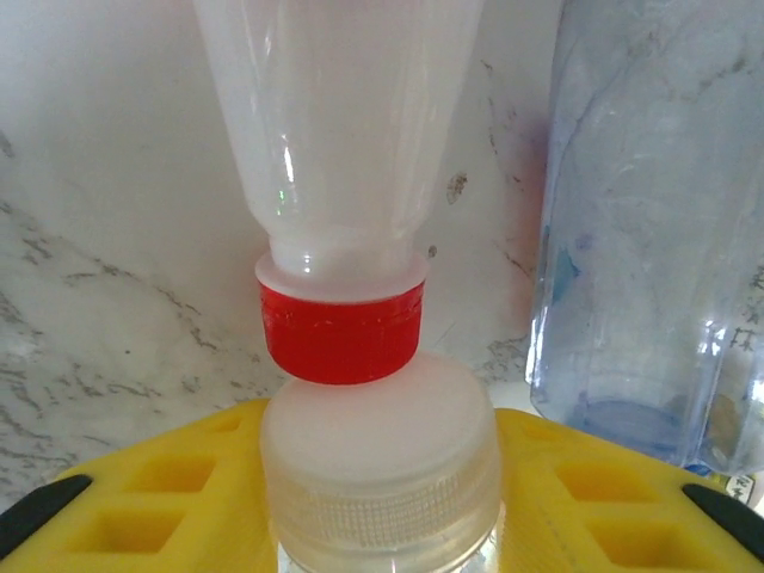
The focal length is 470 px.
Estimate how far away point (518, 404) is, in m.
0.13
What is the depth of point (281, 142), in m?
0.07
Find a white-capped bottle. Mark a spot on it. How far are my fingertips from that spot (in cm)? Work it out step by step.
Where the fingertips would meet: at (385, 430), depth ≈ 9.5 cm
White-capped bottle: at (377, 460), depth ≈ 7.0 cm
Ahead = object depth - fingertip depth = 7.0 - 9.5 = -2.5 cm
Right of the fingertips ≈ -0.1 cm
Down from the fingertips ≈ -0.3 cm
Straight-line distance = √(ahead² + right² + down²) = √((-2.5)² + (-0.1)² + (-0.3)²) = 2.5 cm
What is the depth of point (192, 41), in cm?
8.1
